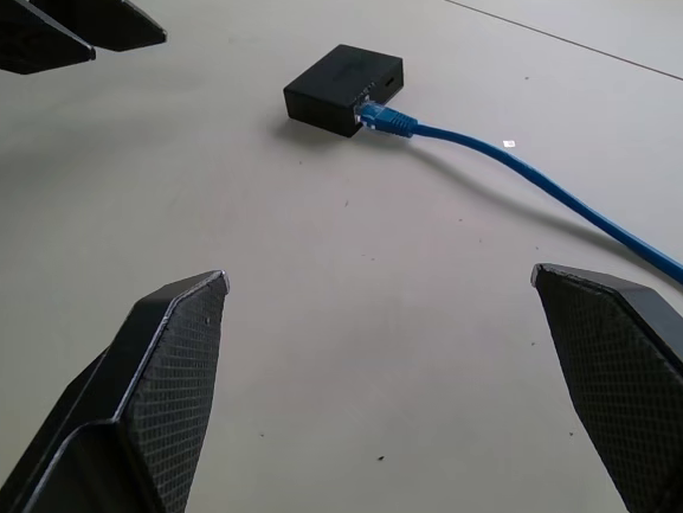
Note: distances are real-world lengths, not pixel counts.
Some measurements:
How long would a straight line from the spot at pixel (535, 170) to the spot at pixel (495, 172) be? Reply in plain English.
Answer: The Euclidean distance from the spot at pixel (535, 170) to the spot at pixel (495, 172) measures 1.8 cm.
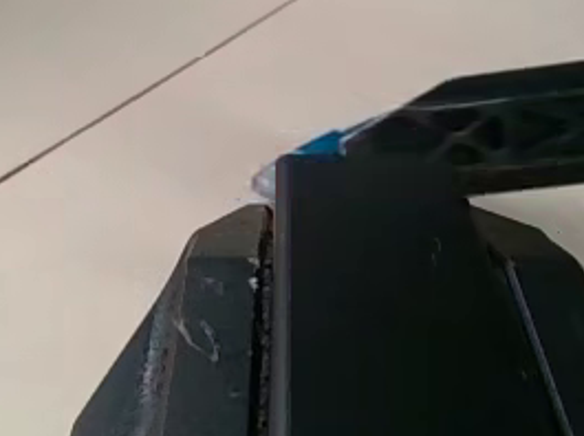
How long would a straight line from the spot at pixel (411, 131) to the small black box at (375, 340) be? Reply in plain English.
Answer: The Euclidean distance from the spot at pixel (411, 131) to the small black box at (375, 340) measures 14.1 cm.
